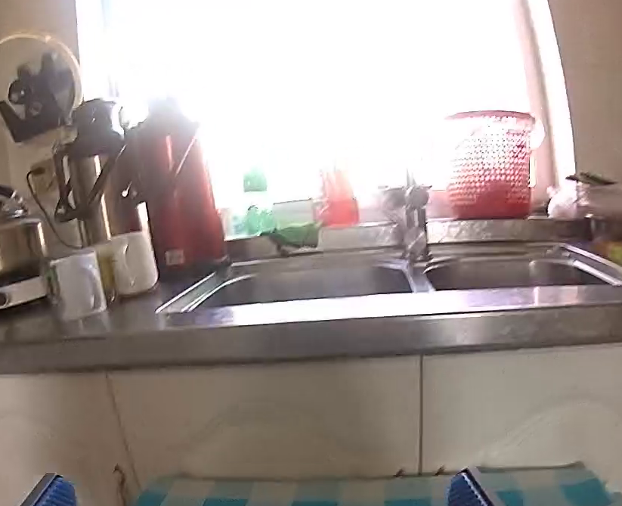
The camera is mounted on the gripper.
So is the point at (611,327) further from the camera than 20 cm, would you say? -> Yes.
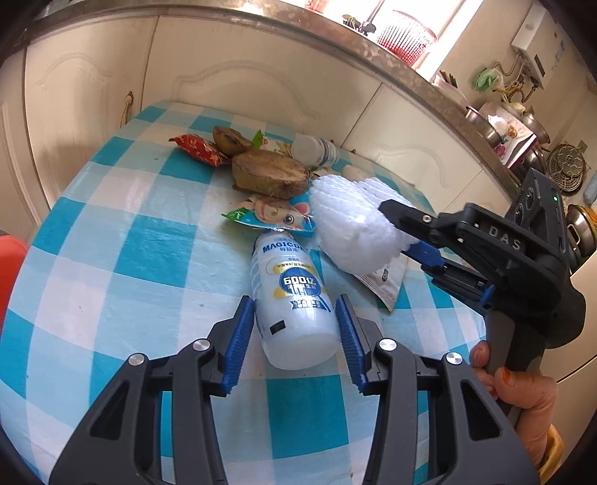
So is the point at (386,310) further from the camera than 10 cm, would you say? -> Yes.
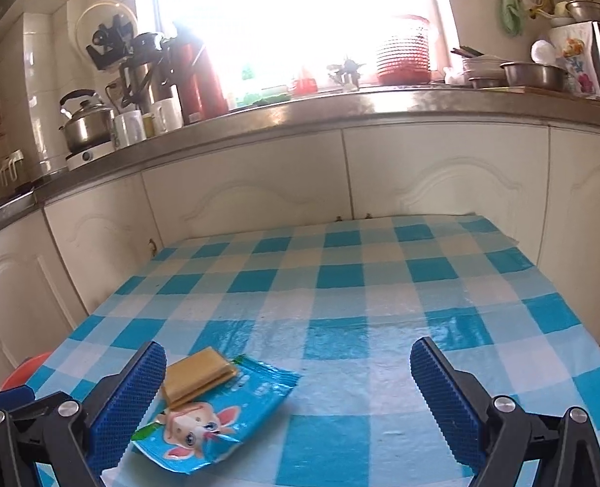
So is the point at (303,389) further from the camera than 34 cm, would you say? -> No.
